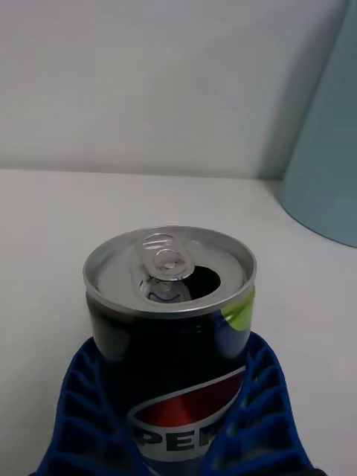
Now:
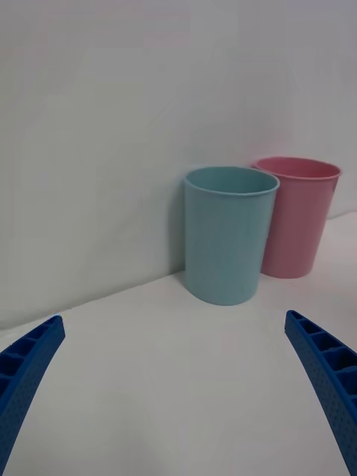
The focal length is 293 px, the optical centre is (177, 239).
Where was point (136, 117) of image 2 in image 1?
out of view
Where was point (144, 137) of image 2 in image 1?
out of view
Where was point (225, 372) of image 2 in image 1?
[334, 356]
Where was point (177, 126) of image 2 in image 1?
out of view
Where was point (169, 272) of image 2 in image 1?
[257, 177]
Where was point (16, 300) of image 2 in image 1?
[22, 130]
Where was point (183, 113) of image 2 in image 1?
out of view
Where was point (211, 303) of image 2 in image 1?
[320, 235]
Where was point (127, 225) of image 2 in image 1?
[221, 59]
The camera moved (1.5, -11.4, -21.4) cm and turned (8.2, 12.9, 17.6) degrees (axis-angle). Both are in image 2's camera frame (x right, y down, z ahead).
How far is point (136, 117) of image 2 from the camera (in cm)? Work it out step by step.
Match in image 1: out of view, so can't triangulate
Depth ≈ 46.9 cm
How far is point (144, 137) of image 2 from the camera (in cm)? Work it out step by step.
Match in image 1: out of view, so can't triangulate
Depth ≈ 48.9 cm
